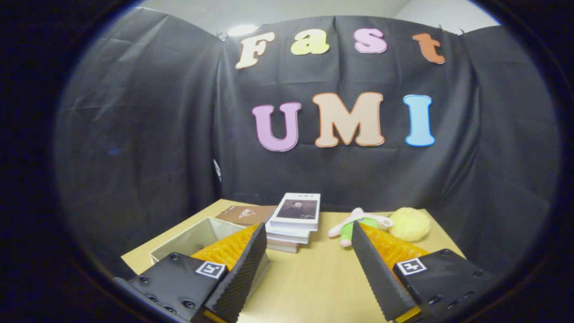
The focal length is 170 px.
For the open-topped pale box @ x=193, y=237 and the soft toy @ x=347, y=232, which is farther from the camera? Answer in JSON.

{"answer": "soft toy"}

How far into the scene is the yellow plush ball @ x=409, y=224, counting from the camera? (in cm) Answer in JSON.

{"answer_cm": 44.8}

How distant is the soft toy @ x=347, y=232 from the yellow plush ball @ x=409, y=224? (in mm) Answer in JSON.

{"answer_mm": 224}

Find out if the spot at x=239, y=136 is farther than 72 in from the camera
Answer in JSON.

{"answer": false}

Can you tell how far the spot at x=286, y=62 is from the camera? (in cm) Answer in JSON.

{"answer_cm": 87.6}

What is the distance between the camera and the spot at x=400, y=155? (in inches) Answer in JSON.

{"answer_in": 29.6}

